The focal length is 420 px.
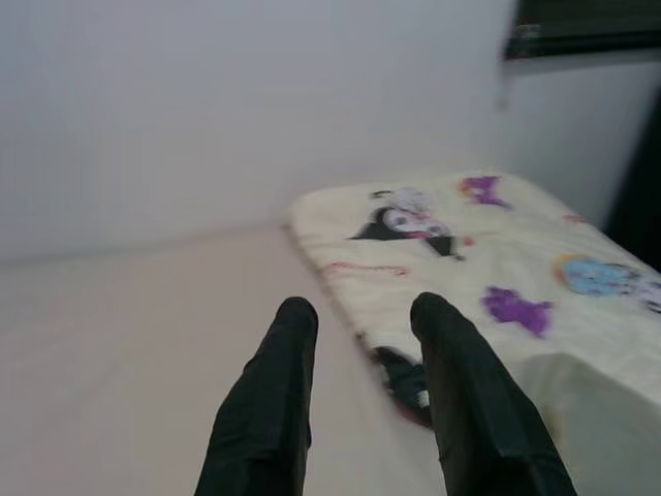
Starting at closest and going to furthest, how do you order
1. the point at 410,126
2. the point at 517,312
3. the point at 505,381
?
the point at 505,381
the point at 517,312
the point at 410,126

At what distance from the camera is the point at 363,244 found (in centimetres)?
78.3

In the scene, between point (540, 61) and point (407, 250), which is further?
point (540, 61)

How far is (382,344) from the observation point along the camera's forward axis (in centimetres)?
57.6

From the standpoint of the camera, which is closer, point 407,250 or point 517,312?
point 517,312

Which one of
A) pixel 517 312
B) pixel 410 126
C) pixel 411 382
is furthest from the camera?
pixel 410 126

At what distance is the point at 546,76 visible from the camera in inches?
38.36

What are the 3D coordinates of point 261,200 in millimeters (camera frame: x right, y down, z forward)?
(-153, -101, 903)

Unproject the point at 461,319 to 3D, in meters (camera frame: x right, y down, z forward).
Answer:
(0.027, 0.015, 0.089)

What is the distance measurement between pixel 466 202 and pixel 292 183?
1.252 feet

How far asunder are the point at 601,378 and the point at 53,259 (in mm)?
939

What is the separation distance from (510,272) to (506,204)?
25.5cm

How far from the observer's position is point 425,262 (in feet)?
2.423

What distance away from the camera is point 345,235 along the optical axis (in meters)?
0.811

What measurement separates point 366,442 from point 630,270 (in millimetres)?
597

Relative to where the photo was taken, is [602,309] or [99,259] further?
[99,259]

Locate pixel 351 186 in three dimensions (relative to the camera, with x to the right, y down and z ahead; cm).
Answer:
(4.0, -13.4, 91.6)

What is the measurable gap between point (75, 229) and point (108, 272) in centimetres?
11.5

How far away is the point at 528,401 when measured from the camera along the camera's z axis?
7.0cm

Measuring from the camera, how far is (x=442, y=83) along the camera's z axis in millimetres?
897

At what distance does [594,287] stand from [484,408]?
0.764 m

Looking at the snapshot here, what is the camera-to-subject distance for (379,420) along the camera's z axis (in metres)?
0.532

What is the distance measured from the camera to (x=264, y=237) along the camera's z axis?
897mm
